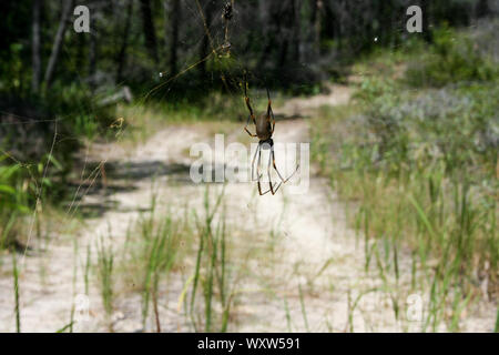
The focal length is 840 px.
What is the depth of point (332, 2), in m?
0.95
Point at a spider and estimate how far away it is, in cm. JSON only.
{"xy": [264, 143], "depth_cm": 75.9}
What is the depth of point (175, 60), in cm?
88.5
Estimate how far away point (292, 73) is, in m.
0.86
